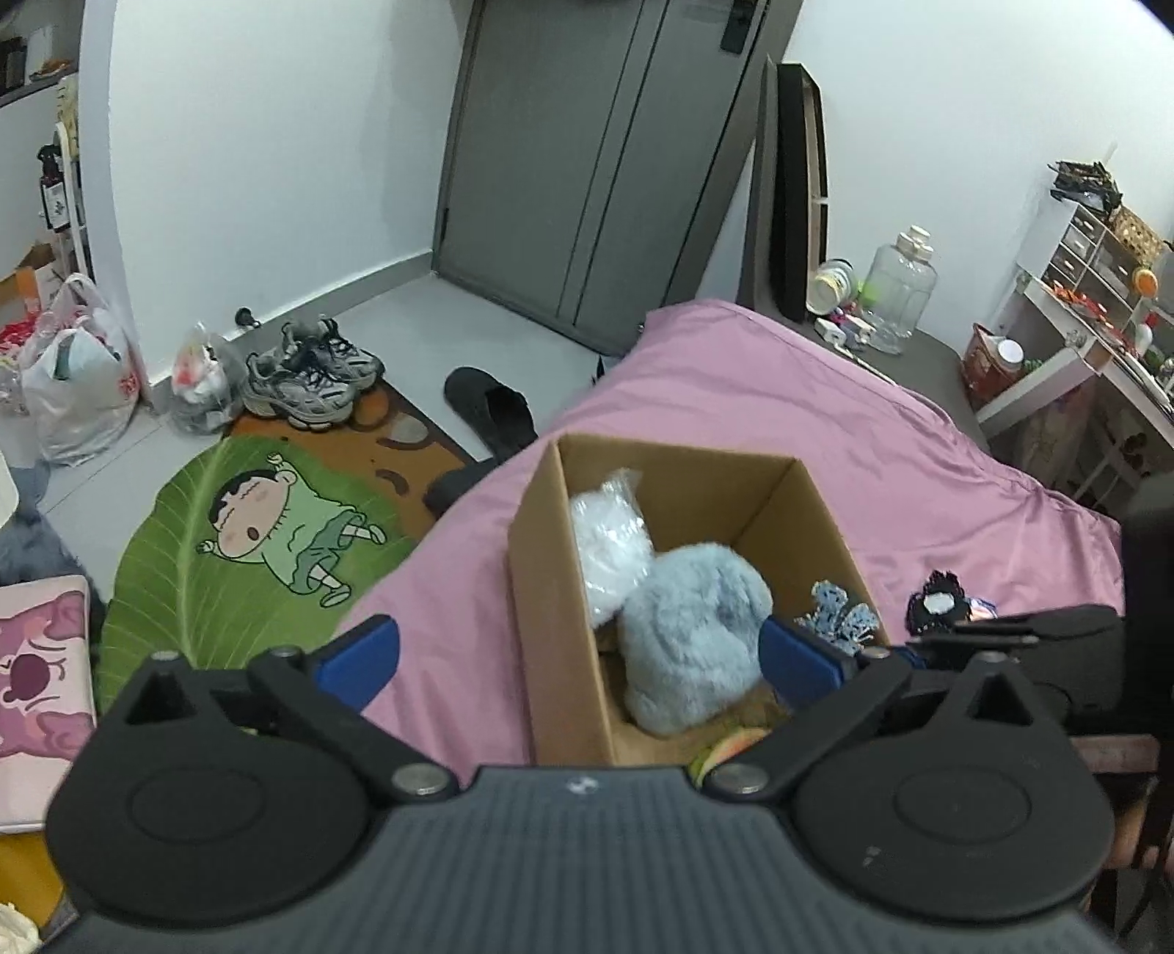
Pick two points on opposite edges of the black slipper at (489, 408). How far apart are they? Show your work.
Real span ≈ 11.5 cm
Endpoints: (470, 425), (512, 389)
Apparent span = √((512 - 470)² + (425 - 389)²) = 55 px
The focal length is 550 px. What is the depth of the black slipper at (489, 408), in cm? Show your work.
Distance from the camera = focal length · real span / apparent span = 550 · 11.5 / 55 = 115.0 cm
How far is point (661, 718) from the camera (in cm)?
26.0
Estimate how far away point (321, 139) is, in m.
0.937
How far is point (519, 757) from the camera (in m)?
0.250
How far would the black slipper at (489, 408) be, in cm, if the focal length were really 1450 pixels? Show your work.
Distance from the camera = focal length · real span / apparent span = 1450 · 11.5 / 55 = 303.2 cm
